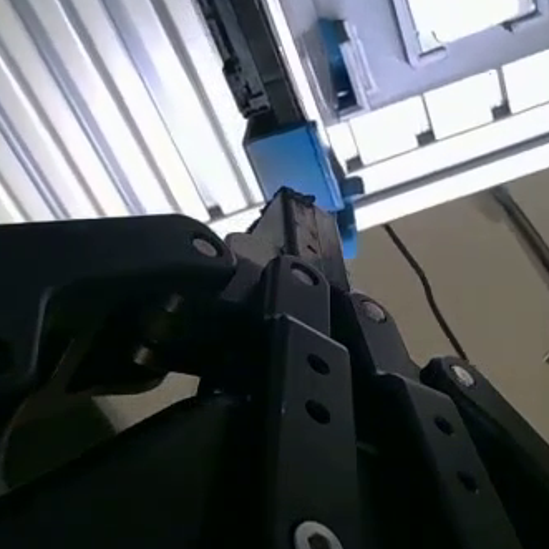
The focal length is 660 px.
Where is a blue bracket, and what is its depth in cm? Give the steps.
Pixel: (289, 158)
Edge pixels: (270, 134), (355, 240)
Size in pixels = √((355 − 270)² + (240 − 134)²) = 136 px
Physical size ≈ 3.7 cm
Depth = focal length × physical size ÷ size in pixels = 660 × 3.7 ÷ 136 = 18.0 cm
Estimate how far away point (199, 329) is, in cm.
11.1
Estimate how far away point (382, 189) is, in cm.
35.9
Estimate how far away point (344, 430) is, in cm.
8.4
